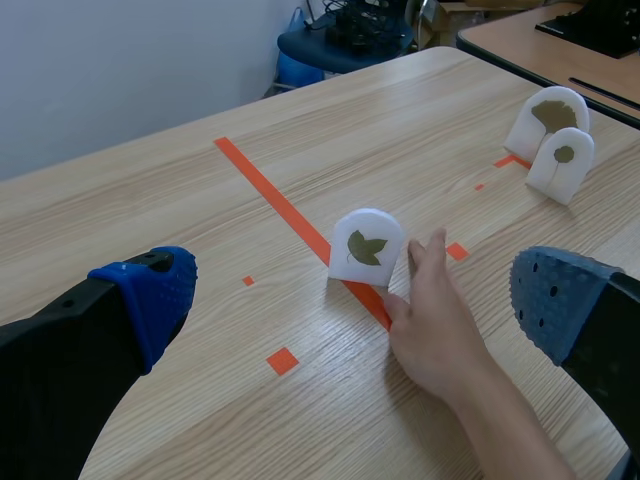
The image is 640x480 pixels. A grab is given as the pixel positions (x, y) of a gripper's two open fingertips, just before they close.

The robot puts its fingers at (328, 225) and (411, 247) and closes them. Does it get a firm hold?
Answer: Yes

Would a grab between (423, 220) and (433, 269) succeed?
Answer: No

